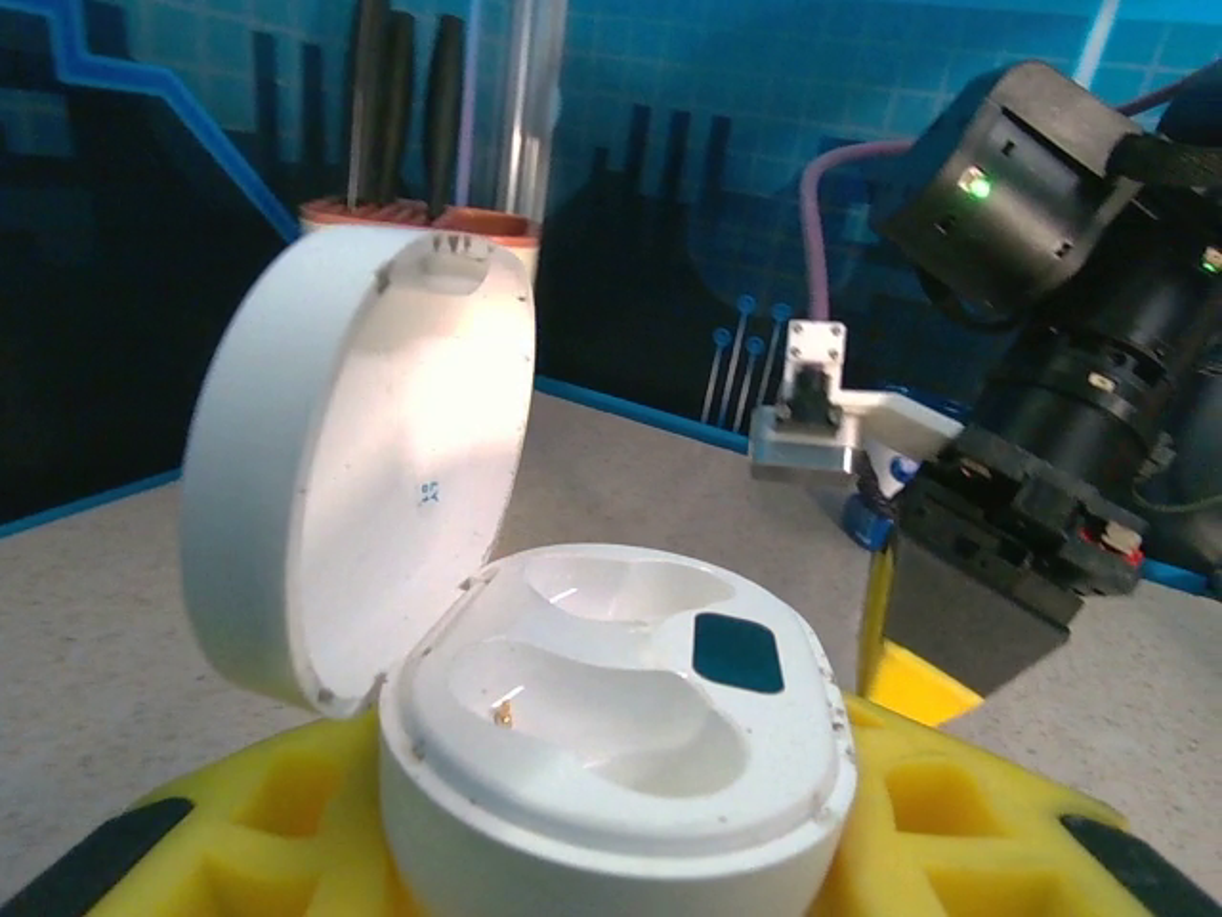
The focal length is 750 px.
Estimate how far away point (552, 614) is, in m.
0.071
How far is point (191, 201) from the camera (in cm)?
51.0
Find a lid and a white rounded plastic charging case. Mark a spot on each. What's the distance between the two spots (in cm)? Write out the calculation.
Lid: at (358, 428), depth ≈ 6.6 cm
White rounded plastic charging case: at (613, 721), depth ≈ 5.7 cm
Offset across the image ≈ 3.2 cm
Depth offset = 6.6 - 5.7 = 0.9 cm
Distance = √(offset across the image² + depth offset²) = √(3.2² + 0.9²) = 3.3 cm
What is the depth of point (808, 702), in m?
0.063
